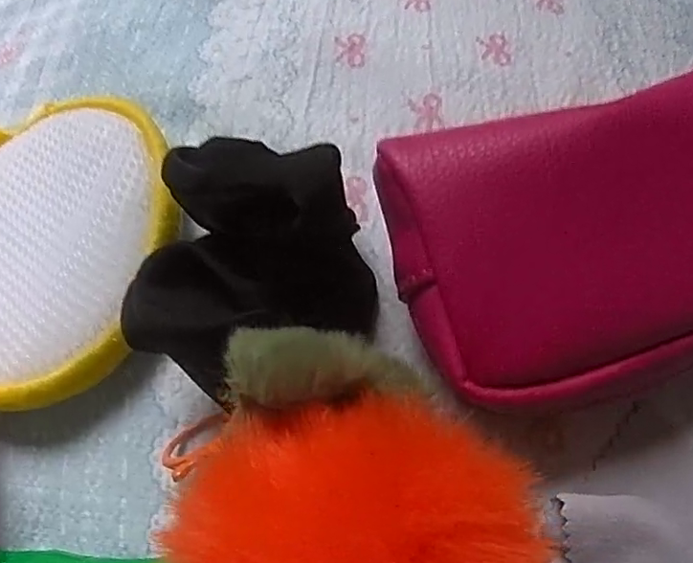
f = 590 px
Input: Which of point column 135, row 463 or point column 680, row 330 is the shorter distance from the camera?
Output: Should be point column 680, row 330.
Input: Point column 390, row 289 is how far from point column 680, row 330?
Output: Around 7.4 cm, point to point.
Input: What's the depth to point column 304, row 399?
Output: About 9.5 cm.
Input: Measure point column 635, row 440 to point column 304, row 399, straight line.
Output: Somewhere around 8.8 cm.
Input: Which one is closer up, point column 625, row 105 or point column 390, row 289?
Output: Point column 625, row 105 is closest.
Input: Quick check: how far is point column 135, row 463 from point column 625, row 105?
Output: Around 15.1 cm, point to point.
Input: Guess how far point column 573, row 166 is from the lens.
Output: Close to 11.4 cm.
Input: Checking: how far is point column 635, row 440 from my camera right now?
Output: About 12.9 cm from the camera.
